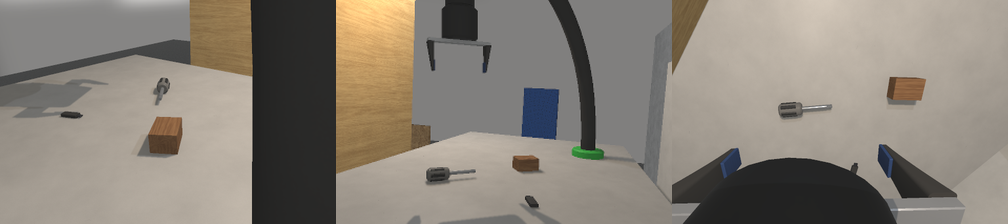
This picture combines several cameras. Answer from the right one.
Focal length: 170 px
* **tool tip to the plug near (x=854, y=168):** 0.268 meters
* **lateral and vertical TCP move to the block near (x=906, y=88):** right by 0.152 meters; up by 0.020 meters
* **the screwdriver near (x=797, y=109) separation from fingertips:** 0.187 meters
